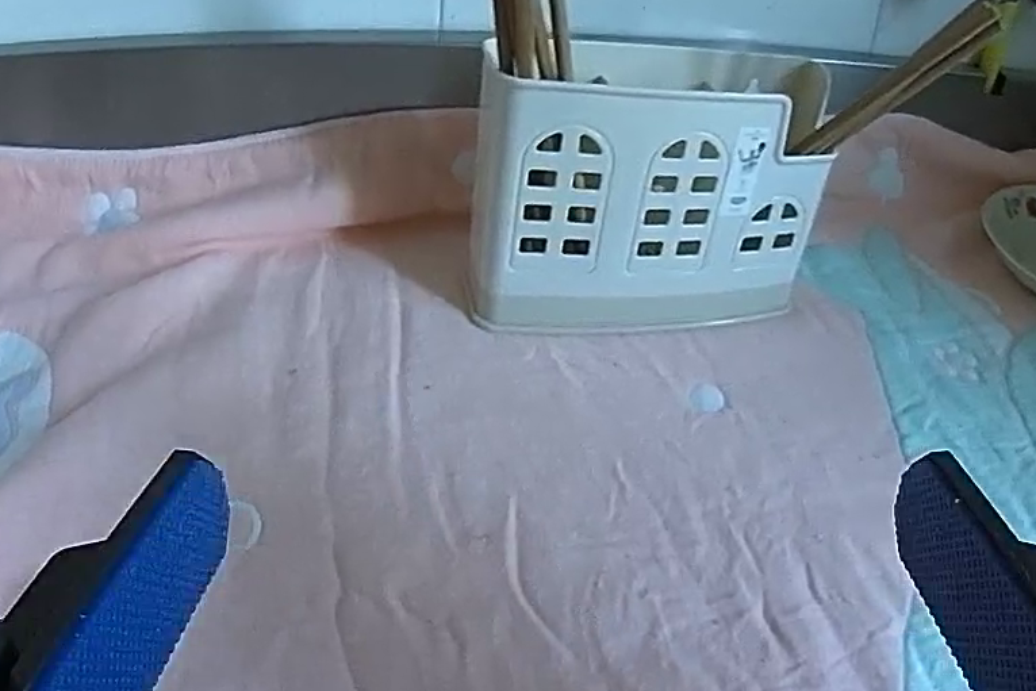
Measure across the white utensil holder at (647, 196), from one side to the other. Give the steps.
Physical span ~ 15.3 cm
Opposite edges: (651, 46), (651, 326)
Span in pixels = 326 - 46 = 280 px
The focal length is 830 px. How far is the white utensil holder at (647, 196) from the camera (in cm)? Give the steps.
Depth = focal length * physical span / span in pixels = 830 * 15.3 / 280 = 45.4 cm
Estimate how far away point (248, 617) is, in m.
0.27
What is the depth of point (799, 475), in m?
0.37
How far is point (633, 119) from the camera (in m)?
0.39
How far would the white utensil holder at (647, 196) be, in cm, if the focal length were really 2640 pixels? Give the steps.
Depth = focal length * physical span / span in pixels = 2640 * 15.3 / 280 = 144.3 cm
